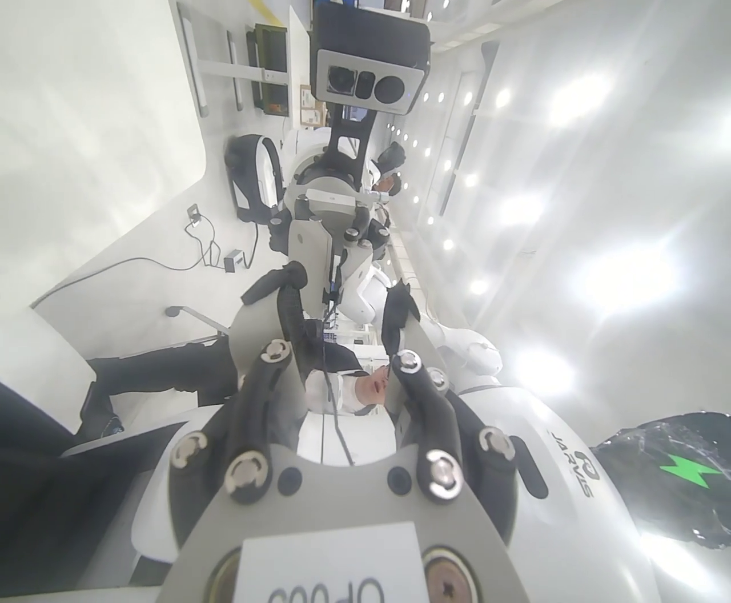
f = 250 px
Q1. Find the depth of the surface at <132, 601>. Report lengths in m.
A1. 0.257 meters

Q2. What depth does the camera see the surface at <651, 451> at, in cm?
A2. 40.3 centimeters

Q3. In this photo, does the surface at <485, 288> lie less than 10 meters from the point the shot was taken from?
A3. yes

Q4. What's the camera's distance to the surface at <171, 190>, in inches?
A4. 15.5 inches

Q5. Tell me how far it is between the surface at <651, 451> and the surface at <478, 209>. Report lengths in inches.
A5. 220.9 inches

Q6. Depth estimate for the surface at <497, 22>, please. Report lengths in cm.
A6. 457.7 centimeters

